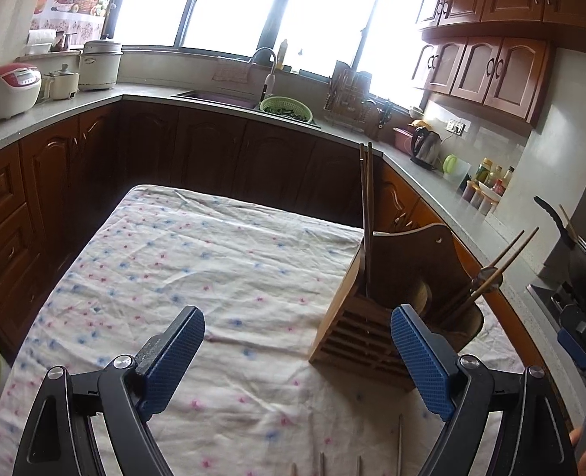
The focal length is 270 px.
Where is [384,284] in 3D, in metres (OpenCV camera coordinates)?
(0.097, 0.050, 0.270)

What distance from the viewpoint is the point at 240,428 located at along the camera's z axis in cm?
19.6

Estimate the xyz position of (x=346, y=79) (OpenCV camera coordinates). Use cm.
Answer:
(32.8, -97.8, 142.3)

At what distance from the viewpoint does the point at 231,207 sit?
19.49 inches

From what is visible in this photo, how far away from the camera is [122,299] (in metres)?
0.264

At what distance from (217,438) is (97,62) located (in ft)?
5.416

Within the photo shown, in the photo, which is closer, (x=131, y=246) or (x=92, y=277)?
(x=92, y=277)

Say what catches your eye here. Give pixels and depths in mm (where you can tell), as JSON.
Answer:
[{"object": "green colander", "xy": [286, 106], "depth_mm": 1465}, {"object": "wooden utensil holder", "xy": [364, 331], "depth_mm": 239}, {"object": "grey countertop", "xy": [438, 193]}, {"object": "wrinkled white cloth", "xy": [204, 262], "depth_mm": 364}, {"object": "kettle", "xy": [426, 148], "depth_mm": 1336}, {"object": "rice cooker", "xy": [7, 89]}]

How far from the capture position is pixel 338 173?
4.440ft

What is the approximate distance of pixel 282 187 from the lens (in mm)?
1396

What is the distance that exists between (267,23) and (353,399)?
6.859 ft

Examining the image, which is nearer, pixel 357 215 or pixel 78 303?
pixel 78 303

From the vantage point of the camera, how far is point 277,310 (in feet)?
1.087

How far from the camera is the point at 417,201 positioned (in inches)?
37.73

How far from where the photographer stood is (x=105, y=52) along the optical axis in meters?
0.903

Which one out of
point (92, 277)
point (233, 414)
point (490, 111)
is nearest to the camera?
point (233, 414)

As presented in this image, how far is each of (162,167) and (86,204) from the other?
0.459 m

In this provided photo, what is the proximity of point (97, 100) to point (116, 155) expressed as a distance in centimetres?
39.7
